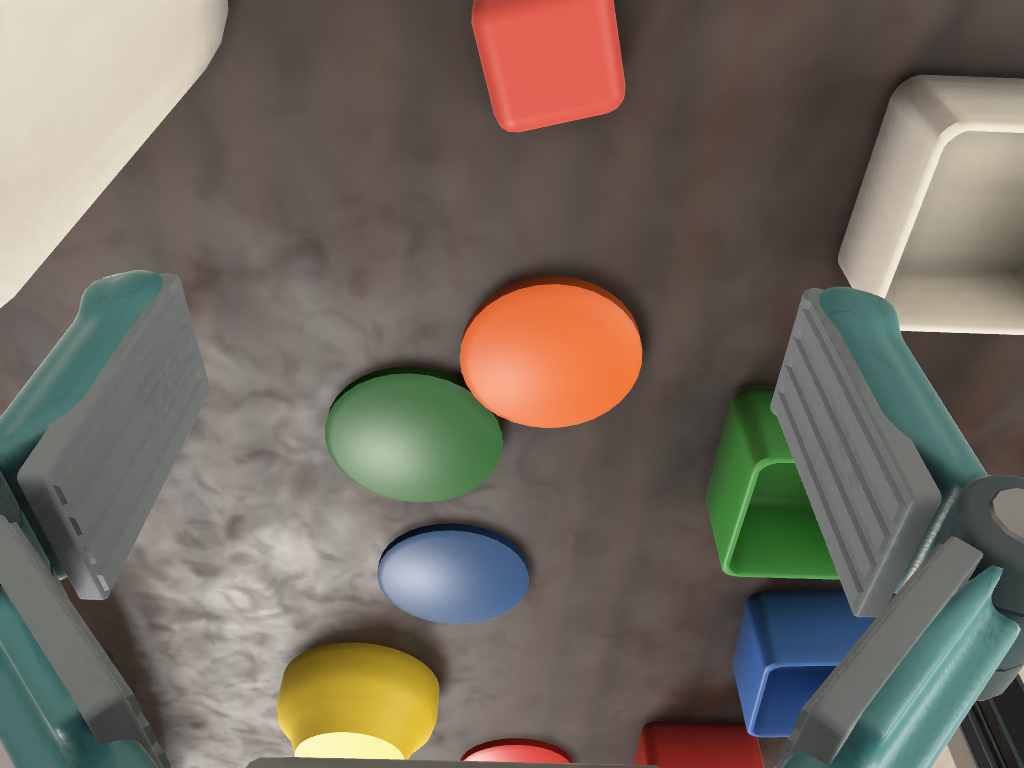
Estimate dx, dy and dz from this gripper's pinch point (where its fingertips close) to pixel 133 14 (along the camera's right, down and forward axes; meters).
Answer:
(-0.103, -0.096, 0.095)

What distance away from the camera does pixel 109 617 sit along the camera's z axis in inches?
22.13

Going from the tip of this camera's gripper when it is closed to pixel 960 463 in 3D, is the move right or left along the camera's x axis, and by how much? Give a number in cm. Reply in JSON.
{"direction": "right", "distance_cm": 5.7}

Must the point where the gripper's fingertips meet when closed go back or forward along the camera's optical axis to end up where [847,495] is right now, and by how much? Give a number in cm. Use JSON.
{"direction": "back", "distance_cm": 2.4}

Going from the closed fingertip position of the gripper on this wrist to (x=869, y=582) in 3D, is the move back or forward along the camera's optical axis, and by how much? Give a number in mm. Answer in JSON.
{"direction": "back", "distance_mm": 31}

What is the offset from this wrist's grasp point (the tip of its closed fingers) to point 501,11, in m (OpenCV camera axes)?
(0.000, -0.120, 0.146)

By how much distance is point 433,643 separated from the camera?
57.9 cm

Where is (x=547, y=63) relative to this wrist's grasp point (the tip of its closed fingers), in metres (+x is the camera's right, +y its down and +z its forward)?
(0.016, -0.106, 0.157)

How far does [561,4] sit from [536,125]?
1.73 inches

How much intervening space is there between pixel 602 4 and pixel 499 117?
0.176 feet

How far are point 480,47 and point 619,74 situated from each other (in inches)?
2.00

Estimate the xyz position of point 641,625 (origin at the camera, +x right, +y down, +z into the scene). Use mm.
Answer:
(88, 165, 563)

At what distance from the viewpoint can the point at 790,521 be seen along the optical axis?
1.531ft

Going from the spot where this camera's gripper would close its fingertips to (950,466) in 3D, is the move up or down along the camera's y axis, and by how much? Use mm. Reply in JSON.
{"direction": "down", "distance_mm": 17}

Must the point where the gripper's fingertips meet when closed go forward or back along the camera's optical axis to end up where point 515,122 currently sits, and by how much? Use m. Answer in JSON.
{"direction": "forward", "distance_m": 0.171}

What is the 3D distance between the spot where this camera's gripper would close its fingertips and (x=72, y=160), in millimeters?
131

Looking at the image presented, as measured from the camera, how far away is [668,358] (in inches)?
16.35

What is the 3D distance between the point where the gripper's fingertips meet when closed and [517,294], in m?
0.248

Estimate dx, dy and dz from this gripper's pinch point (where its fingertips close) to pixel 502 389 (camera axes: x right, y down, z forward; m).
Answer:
(-0.001, 0.010, 0.279)

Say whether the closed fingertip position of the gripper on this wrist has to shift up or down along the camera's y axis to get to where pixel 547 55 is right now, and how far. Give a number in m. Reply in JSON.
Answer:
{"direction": "up", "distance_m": 0.108}
